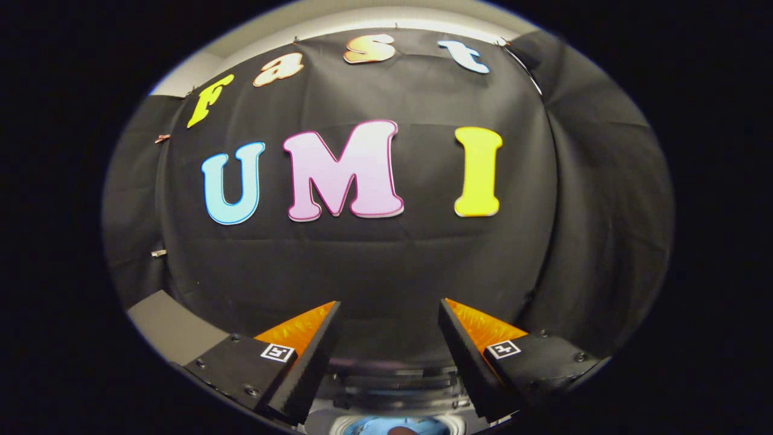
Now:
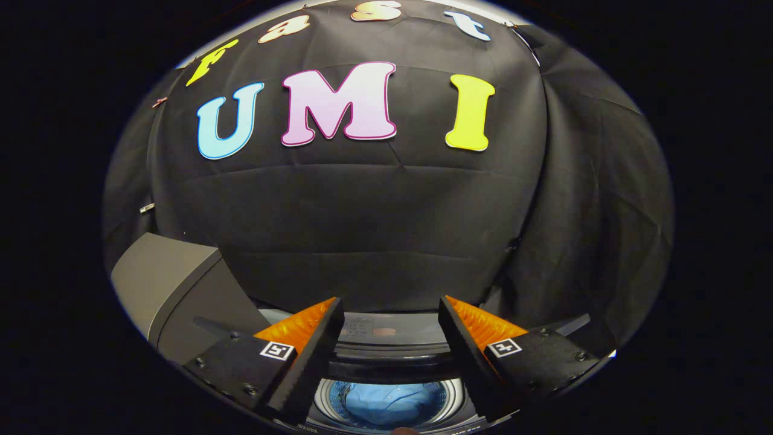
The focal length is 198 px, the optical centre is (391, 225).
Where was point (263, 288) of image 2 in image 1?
hidden
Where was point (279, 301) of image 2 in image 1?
hidden
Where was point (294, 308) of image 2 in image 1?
hidden
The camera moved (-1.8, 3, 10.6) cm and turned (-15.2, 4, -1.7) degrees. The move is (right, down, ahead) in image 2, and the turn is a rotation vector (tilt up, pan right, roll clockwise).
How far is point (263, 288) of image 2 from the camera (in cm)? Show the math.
Same point in image 1: hidden, so can't triangulate
Depth by eye: about 63.7 cm
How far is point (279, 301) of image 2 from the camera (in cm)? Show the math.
Same point in image 1: hidden, so can't triangulate
Depth by eye: about 67.5 cm
